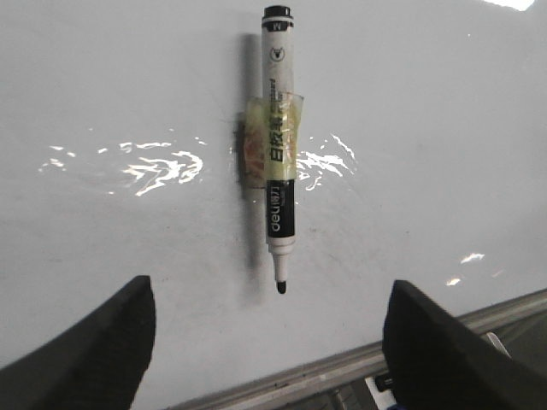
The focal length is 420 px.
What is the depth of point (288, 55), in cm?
19.8
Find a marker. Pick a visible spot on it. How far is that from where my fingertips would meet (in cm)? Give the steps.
Where the fingertips would meet: pixel (272, 307), depth ≈ 11.6 cm
Marker: pixel (279, 154), depth ≈ 19.9 cm
Ahead = object depth - fingertip depth = 19.9 - 11.6 = 8.3 cm
Right of the fingertips ≈ 0.3 cm
Down from the fingertips ≈ -4.9 cm
Distance = √(ahead² + right² + down²) = √(8.3² + 0.3² + (-4.9)²) = 9.6 cm
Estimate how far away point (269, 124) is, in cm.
19.9
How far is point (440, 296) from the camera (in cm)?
29.7
